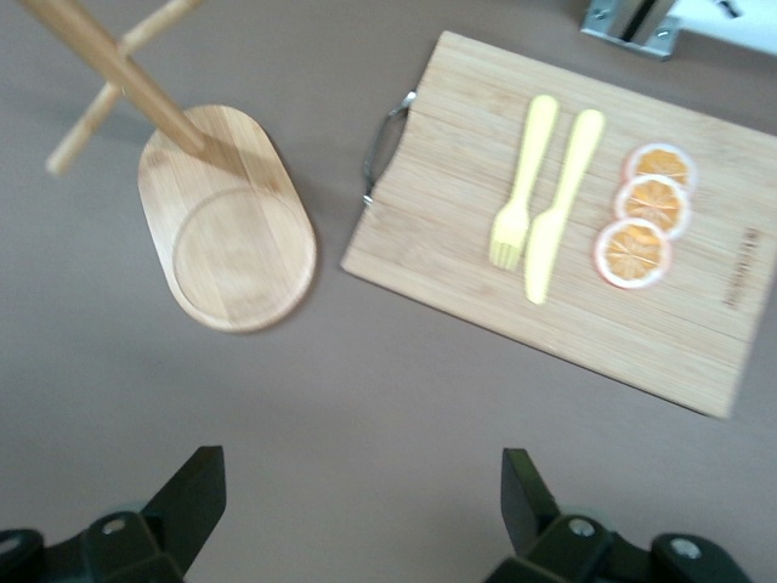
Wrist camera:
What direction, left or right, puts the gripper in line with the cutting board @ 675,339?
Right
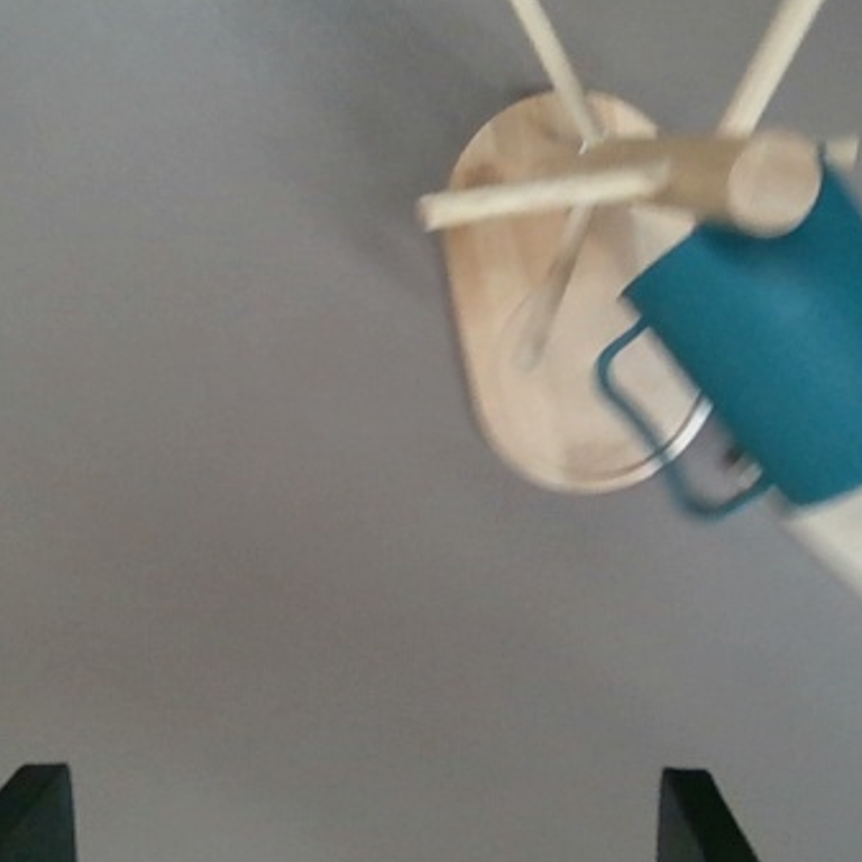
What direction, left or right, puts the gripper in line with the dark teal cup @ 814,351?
Right
